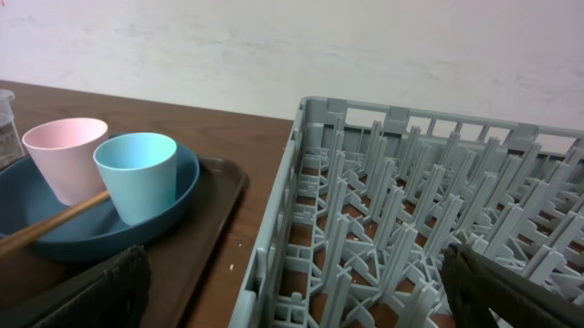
Q: If the gripper moved sideways into the pink cup, which side of the gripper, left or right, would lead into the contact, as the camera sees it?
A: left
Q: Which direction, right or left, do you sweep the pink cup to get it farther from the gripper, as the camera sees it?
A: left
